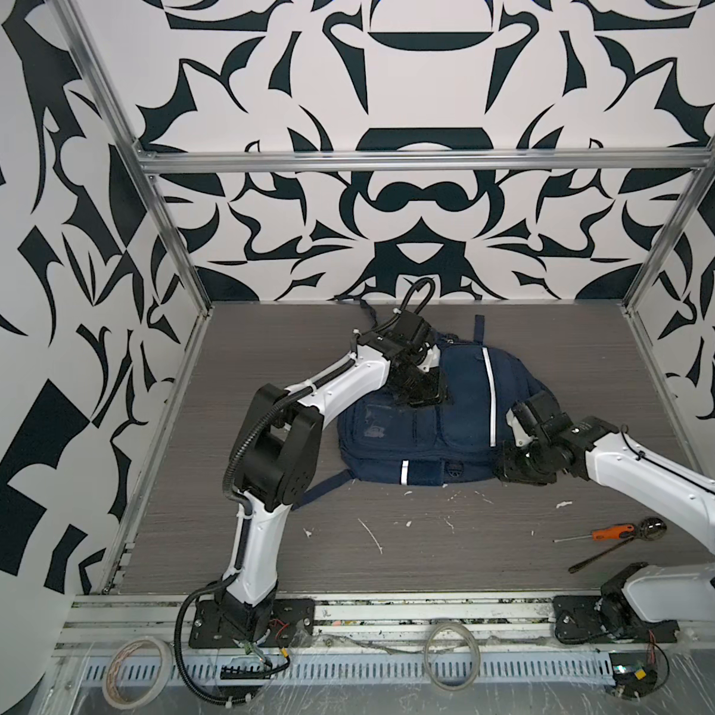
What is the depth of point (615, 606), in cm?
66.2
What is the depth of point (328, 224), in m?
1.117
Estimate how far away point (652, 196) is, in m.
1.052
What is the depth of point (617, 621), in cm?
66.1
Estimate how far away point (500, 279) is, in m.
1.245
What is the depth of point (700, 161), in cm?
96.9
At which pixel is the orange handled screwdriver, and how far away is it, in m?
(606, 534), 0.844 m
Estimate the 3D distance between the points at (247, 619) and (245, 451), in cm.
32.7
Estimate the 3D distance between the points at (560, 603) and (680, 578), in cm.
26.7
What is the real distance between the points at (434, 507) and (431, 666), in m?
0.256
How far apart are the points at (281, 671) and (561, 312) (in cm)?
104.3
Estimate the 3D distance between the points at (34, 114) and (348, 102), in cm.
51.4
